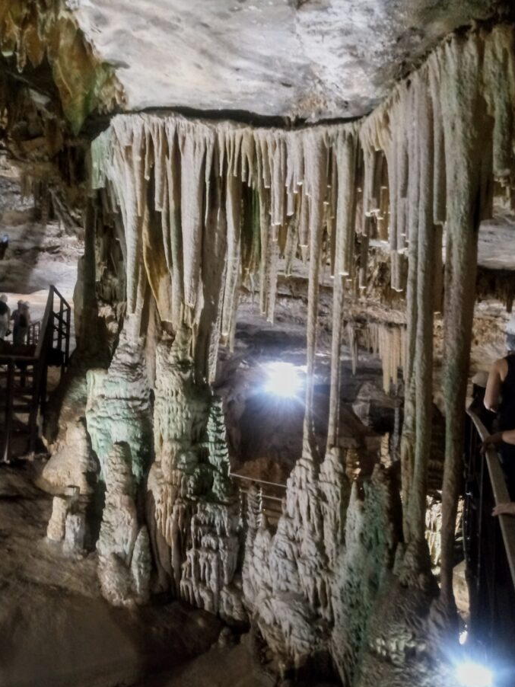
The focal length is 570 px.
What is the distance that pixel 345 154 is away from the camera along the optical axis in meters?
4.81

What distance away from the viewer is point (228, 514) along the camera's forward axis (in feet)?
18.7

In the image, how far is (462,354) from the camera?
135 inches

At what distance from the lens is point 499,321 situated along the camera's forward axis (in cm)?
991

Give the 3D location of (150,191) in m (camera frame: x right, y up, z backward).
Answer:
(-1.07, 1.51, -5.73)

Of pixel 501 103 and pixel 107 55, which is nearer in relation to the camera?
pixel 501 103

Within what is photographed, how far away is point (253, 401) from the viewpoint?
14.9 m

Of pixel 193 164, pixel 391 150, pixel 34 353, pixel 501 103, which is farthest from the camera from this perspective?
pixel 34 353

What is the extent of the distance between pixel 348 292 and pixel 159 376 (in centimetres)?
438

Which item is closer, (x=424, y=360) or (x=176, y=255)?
(x=424, y=360)

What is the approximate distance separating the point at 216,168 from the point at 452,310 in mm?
2850

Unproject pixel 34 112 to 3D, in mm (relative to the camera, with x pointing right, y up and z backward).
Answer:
(-2248, 2326, -5801)

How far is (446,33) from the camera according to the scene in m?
3.46

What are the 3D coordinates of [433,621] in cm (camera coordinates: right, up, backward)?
(108, -170, -344)

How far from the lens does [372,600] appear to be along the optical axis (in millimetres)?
4118

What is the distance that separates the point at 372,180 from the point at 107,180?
3007 millimetres

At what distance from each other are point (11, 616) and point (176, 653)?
1508 mm

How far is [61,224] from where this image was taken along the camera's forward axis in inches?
335

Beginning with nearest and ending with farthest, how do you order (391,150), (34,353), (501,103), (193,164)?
(501,103) < (391,150) < (193,164) < (34,353)

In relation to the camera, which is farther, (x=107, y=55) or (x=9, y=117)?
(x=9, y=117)

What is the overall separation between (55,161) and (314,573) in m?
5.09

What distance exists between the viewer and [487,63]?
3.31 metres

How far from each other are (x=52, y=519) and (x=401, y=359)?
7.36 m
